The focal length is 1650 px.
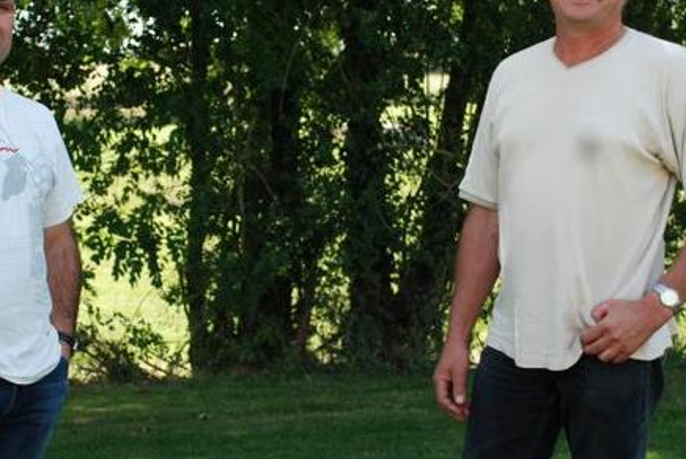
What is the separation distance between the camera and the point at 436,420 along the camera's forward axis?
9.26m

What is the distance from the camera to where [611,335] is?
3783 millimetres

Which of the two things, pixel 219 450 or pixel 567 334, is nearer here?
pixel 567 334

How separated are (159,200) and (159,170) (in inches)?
8.6

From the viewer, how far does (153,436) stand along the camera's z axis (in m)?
8.94

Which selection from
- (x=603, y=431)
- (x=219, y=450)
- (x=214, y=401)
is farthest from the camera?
(x=214, y=401)

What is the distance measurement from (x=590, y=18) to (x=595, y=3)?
0.11 ft

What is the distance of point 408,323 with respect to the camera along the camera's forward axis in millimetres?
11758

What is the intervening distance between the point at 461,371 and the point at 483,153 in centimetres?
58

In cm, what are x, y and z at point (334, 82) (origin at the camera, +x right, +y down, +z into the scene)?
(-6, -101, 1133)

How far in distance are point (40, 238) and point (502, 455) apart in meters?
1.25

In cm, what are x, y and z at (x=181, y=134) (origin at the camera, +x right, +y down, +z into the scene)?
(-107, -63, 1093)

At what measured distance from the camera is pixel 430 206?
38.0 ft

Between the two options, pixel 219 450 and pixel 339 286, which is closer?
pixel 219 450

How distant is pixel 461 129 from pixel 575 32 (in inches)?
301

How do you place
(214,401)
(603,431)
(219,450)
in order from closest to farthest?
1. (603,431)
2. (219,450)
3. (214,401)

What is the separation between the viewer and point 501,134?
4031 mm

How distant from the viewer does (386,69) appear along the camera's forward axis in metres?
11.2

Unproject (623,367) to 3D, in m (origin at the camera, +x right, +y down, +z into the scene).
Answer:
(0.65, 0.32, 3.86)

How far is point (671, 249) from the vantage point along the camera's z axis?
38.1 ft

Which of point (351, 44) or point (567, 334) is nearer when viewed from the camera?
point (567, 334)

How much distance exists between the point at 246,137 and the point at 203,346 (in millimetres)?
1532

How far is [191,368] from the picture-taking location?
38.1ft
